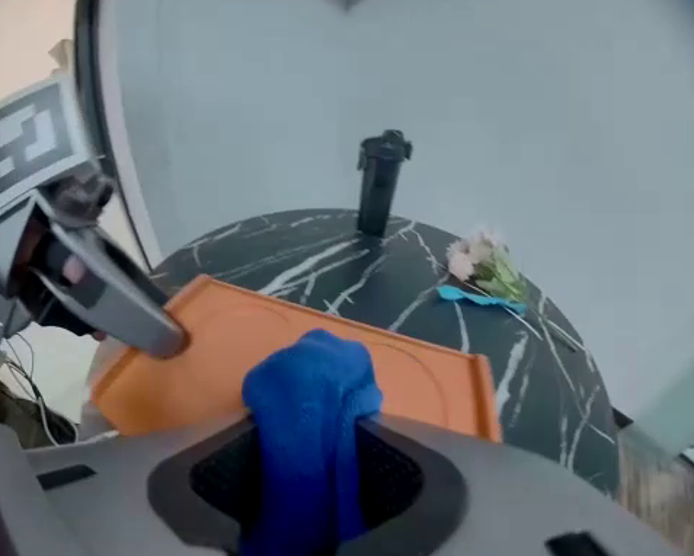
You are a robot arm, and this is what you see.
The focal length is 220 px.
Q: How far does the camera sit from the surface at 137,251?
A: 0.676 m
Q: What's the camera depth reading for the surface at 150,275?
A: 0.293 m
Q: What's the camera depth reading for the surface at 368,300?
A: 0.312 m
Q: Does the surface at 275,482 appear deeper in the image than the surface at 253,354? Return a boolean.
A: false
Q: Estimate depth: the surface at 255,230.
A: 0.457 m
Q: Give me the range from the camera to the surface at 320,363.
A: 0.095 m
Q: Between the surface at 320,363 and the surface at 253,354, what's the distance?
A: 0.065 m
